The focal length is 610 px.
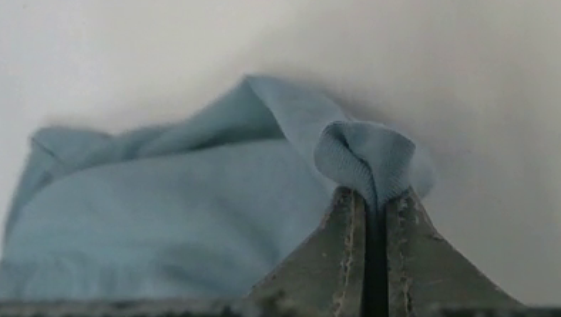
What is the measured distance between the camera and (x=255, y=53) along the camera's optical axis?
375 millimetres

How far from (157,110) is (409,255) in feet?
1.157

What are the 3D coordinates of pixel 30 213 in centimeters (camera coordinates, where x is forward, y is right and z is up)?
(45.2, -16.7, -3.7)

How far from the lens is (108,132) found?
1.497ft

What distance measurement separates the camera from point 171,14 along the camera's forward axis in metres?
0.424

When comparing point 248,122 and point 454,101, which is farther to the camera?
point 248,122

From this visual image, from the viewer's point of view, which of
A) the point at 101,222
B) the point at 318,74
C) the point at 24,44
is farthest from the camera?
the point at 24,44

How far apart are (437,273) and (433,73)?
22.8cm

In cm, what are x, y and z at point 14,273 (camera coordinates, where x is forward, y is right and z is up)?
(46.6, -18.2, -7.9)

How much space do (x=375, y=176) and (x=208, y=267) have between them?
242 millimetres

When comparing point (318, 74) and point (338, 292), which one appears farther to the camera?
point (318, 74)

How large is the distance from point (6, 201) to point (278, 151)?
0.295 meters

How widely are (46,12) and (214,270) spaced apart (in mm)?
284

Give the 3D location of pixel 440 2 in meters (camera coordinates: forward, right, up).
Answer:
(0.298, 0.081, 0.079)

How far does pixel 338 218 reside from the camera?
0.114 m

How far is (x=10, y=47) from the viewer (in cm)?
54.9

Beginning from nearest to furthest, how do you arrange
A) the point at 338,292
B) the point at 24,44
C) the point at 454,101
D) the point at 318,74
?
the point at 338,292, the point at 454,101, the point at 318,74, the point at 24,44

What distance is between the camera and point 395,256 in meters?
0.095

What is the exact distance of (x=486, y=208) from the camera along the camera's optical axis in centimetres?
28.0

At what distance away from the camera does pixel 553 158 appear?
0.260 m

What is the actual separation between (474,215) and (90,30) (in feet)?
1.078

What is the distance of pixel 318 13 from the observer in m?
0.346

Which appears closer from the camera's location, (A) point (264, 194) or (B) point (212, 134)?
(A) point (264, 194)
